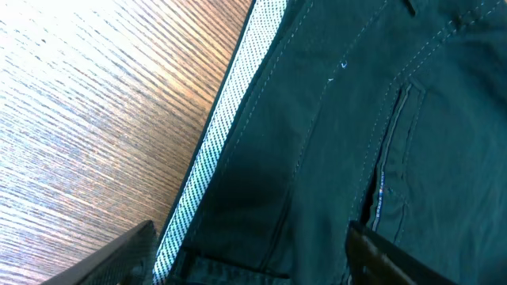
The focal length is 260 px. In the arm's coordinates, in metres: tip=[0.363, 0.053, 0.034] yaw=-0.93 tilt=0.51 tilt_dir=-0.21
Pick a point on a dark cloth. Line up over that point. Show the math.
Dark cloth: pixel (372, 114)
Going straight down, the gripper lands at: (218, 195)
Offset right in the picture ≈ 0.108 m
Offset up in the picture ≈ 0.044 m
Picture right, in the arm's axes = (cos(yaw), sin(yaw)) = (cos(-0.93), sin(-0.93)) = (0.598, -0.802)
Picture up, in the arm's axes = (-sin(yaw), cos(yaw)) = (0.802, 0.598)
Move = offset right · picture right + offset up · picture up = 0.108 · (0.598, -0.802) + 0.044 · (0.802, 0.598) = (0.100, -0.060) m
New position = tip + move = (0.363, 0.053) + (0.100, -0.060) = (0.463, -0.007) m
Length of the move = √(0.100² + (-0.060)²) = 0.117 m
Lined up before moving (within 0.02 m)? 0.117 ≥ 0.02, so no
